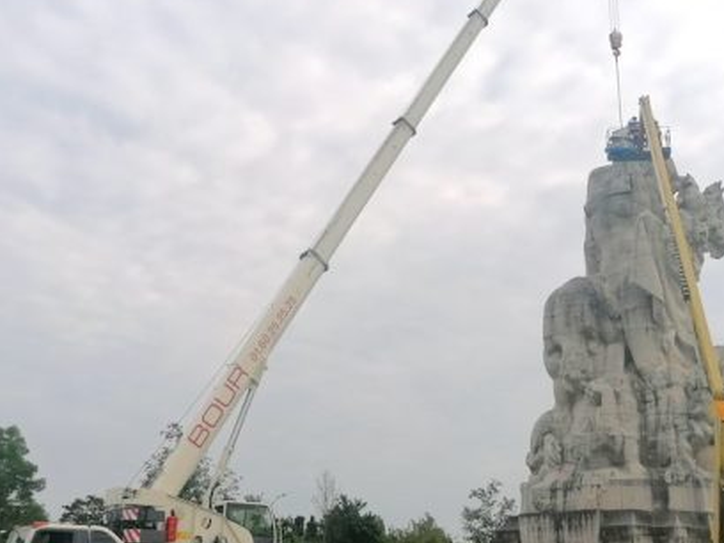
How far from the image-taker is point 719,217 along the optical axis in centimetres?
2962

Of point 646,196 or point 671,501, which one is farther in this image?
point 646,196

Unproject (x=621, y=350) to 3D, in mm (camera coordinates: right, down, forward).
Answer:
(7418, 2252, 27178)

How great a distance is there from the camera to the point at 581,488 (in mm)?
25219

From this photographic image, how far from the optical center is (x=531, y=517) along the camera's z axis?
86.0ft

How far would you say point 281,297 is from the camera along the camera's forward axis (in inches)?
794

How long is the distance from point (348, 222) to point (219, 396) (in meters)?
5.07

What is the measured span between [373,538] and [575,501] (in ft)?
56.4

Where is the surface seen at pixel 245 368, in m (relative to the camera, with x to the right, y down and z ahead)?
(-2.39, 1.99, 19.36)

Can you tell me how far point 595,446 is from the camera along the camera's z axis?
2572cm

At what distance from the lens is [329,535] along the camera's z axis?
39.9m

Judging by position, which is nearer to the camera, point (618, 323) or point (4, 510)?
point (618, 323)

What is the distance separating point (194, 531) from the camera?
1889 centimetres

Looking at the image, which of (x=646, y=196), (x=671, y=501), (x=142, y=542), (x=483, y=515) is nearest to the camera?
(x=142, y=542)

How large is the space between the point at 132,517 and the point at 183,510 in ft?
3.36

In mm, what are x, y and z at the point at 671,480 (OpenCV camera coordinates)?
(7901, 5321, 24424)

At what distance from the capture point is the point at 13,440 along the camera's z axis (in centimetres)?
3416

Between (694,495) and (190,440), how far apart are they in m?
13.2

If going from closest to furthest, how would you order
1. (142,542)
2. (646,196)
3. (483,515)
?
(142,542) → (646,196) → (483,515)

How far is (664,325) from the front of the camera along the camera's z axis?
2686cm

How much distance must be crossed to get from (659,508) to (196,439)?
39.9 ft

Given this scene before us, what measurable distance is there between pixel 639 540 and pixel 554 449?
4052 mm

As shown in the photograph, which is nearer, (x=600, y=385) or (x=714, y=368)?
(x=714, y=368)
